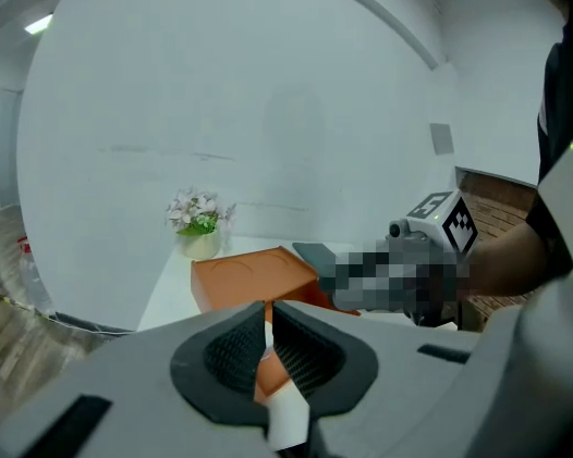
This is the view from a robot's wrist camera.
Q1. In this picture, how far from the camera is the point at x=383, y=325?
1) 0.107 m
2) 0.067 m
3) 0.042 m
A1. 2)

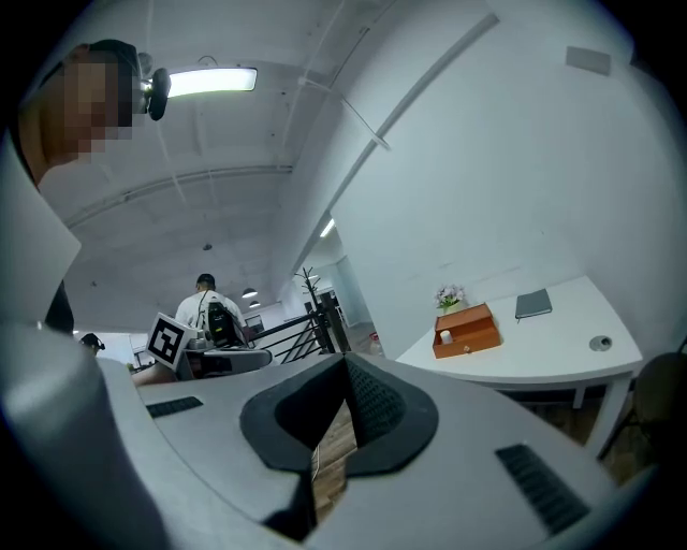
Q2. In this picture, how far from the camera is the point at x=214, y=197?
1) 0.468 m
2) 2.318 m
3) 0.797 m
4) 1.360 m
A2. 2)

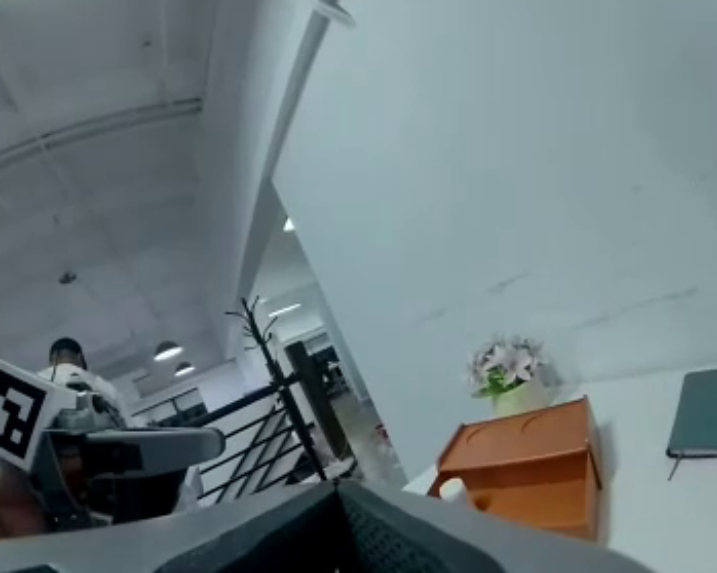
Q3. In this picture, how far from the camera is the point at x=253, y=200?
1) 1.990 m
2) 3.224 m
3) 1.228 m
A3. 1)

